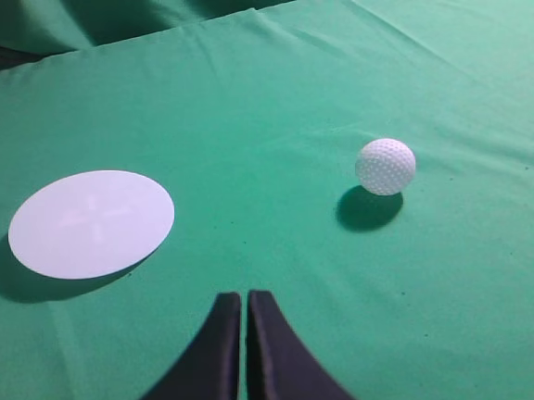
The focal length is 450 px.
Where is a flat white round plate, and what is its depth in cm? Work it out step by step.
Location: (90, 223)
Endpoints: (12, 250), (169, 198)
Apparent size = √((169 - 12)² + (250 - 198)²) = 165 px
Actual size ≈ 11.7 cm
Depth = focal length · actual size / apparent size = 450 · 11.7 / 165 = 31.9 cm
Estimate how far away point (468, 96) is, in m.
0.418
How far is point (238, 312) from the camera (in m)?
0.104
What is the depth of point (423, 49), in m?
0.510
